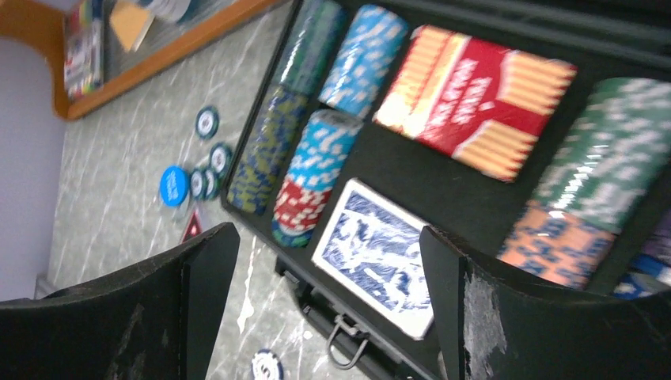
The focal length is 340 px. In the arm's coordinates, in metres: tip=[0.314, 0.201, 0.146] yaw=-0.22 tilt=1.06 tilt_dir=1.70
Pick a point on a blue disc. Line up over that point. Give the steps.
Blue disc: at (173, 186)
Spot straight below the gripper: (397, 227)
Offset right in the picture ≈ -0.303 m
Offset up in the picture ≈ 0.045 m
Picture right, in the arm's axes = (cos(yaw), sin(yaw)) = (cos(-0.22), sin(-0.22)) = (0.976, -0.218)
Picture up, in the arm's axes = (-sin(yaw), cos(yaw)) = (0.218, 0.976)
Move = offset right × picture right + offset up × picture up = -0.303 × (0.976, -0.218) + 0.045 × (0.218, 0.976) = (-0.286, 0.110) m
New position = tip + move = (0.314, 0.201) + (-0.286, 0.110) = (0.028, 0.311) m
Distance to move = √((-0.286)² + 0.110²) = 0.306 m
Lined up already (within 0.02 m)? 0.306 ≥ 0.02, so no
